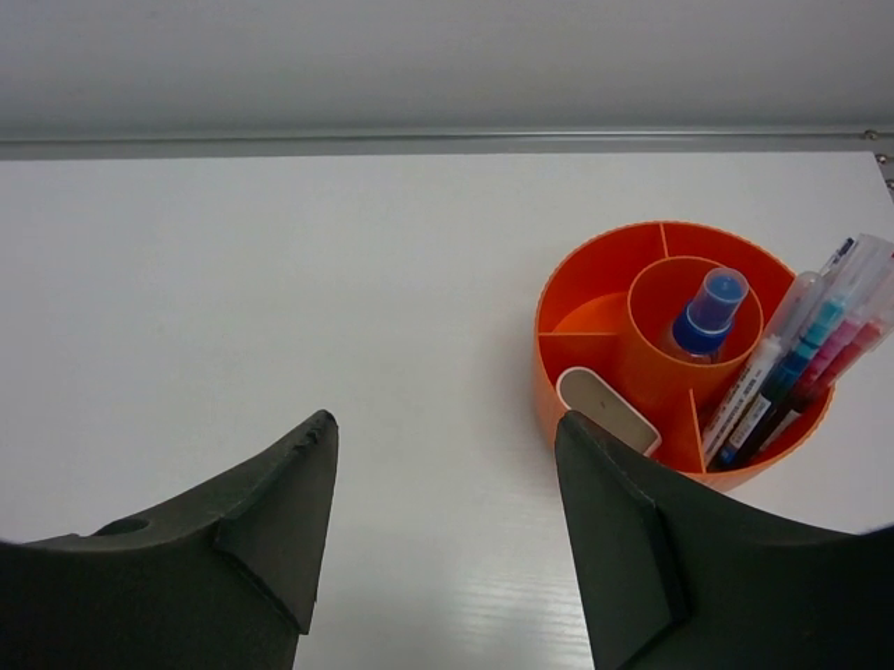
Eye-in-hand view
Operator: Of the gripper's left or right sides in the wrist camera view, which one lacks the pens seen at (x=782, y=370)?
Robot: Left.
Operator: If you traced a finger across the picture starting from its right side, would it hit the metal rail seen at (x=419, y=144) after the blue-capped bottle seen at (x=710, y=310)?
Robot: Yes.
Operator: Would you need to subtract from the blue-capped bottle seen at (x=710, y=310)'s x-coordinate to reach the centre's x?
Robot: Yes.
Operator: To make the blue-capped bottle seen at (x=710, y=310) as far from the camera as the metal rail seen at (x=419, y=144), which way would the blue-capped bottle seen at (x=710, y=310) need to move, toward the camera or away from the camera?
Robot: Away from the camera.
Operator: If the arm is centered on the pens seen at (x=782, y=370) and needs to be centered on the metal rail seen at (x=419, y=144), does it move left or right in the camera view?
Robot: Left.
Operator: Towing the metal rail seen at (x=419, y=144) and the pens seen at (x=782, y=370) away from the lens together, is the metal rail seen at (x=419, y=144) the trailing one?
Robot: No.
